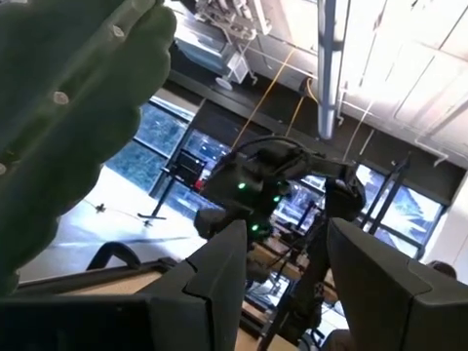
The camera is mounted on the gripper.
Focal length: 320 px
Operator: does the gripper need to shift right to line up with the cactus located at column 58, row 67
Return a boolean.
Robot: False
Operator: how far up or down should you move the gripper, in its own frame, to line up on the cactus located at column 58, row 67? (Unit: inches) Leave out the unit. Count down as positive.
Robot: -2
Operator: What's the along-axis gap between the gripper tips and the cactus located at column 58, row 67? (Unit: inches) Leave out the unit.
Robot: 1
